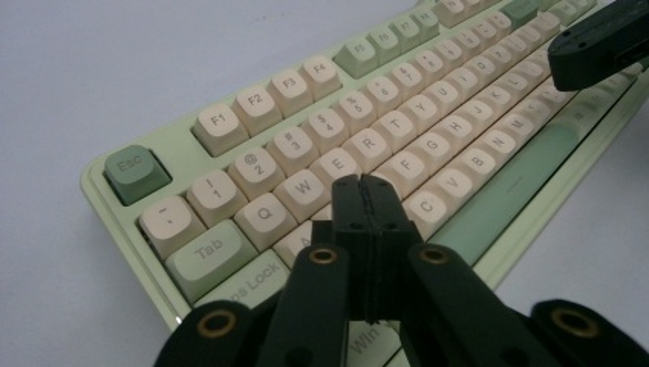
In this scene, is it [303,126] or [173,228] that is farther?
[303,126]

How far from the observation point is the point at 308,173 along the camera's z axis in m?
0.137

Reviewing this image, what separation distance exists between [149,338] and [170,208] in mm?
52

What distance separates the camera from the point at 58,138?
0.575 ft

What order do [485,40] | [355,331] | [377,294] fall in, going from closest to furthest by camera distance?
[377,294] → [355,331] → [485,40]

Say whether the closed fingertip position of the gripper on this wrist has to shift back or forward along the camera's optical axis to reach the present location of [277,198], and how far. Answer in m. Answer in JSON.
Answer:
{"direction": "forward", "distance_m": 0.019}

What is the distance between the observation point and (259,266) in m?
0.116

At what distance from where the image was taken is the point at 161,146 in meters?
0.140

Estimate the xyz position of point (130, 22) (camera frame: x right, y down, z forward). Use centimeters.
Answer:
(-13.9, -11.6, 23.7)

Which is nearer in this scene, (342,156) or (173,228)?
(173,228)

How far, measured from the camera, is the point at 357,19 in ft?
0.862

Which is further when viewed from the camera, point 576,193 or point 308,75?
point 576,193

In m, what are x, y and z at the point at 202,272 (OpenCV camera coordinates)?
(-0.041, 0.030, 0.111)

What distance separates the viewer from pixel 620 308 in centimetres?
14.8

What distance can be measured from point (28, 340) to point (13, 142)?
0.107 meters

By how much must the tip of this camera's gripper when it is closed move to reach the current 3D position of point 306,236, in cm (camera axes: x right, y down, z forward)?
(-1.6, 1.2, 0.9)

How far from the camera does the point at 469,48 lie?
194mm

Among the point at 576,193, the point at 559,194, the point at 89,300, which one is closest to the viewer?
the point at 89,300

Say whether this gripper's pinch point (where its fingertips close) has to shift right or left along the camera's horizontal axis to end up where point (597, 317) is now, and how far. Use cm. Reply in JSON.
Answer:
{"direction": "right", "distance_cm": 3.8}

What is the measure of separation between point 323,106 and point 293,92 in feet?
0.057

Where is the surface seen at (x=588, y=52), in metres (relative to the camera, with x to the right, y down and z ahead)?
(0.114, -0.057, 0.142)

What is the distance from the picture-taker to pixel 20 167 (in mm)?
164

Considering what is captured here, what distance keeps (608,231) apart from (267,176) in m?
0.176

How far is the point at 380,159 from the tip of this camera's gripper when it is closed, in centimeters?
4.3

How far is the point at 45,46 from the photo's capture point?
0.705 feet

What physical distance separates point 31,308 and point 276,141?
0.380ft

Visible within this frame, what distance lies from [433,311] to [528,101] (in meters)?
0.166
